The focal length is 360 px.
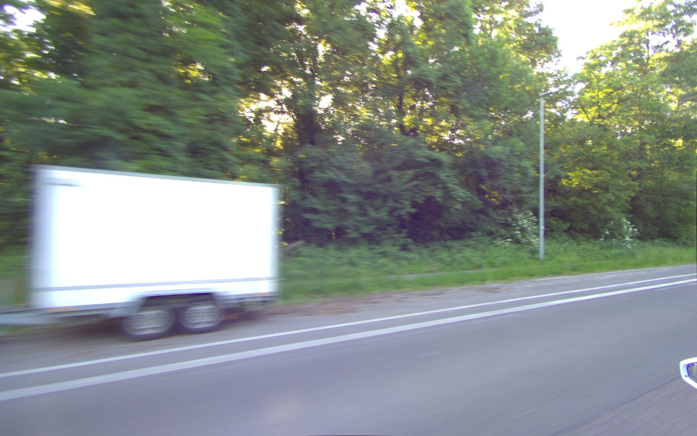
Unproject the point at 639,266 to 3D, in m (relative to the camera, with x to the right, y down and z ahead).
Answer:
(11.81, 1.82, 14.67)

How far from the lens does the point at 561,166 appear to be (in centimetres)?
2341

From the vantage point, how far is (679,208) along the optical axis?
36.3 metres

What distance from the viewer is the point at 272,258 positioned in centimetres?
607

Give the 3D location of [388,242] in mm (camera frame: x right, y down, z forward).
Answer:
(1661, 944, 15893)

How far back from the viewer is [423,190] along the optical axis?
16.3m

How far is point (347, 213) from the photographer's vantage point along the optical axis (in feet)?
59.7

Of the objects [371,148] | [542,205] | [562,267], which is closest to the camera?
[562,267]

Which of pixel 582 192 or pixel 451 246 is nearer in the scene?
pixel 451 246

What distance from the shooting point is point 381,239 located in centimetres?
1640

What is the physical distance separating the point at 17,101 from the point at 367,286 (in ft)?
31.4

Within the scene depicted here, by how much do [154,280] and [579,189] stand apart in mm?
25789

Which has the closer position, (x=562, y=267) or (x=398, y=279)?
(x=398, y=279)

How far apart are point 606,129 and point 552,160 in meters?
4.04

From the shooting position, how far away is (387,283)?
9.67 metres

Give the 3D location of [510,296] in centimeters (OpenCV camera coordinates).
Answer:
(355, 163, 797)

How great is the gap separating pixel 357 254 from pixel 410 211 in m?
6.16

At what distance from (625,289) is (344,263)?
8.54 meters

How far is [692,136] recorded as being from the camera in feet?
94.5

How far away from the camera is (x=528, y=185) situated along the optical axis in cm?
2159

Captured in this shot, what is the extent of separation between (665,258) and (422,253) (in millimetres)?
12504

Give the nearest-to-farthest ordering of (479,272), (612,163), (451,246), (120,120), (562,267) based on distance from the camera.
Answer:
(120,120), (479,272), (562,267), (451,246), (612,163)

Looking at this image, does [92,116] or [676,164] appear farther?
[676,164]
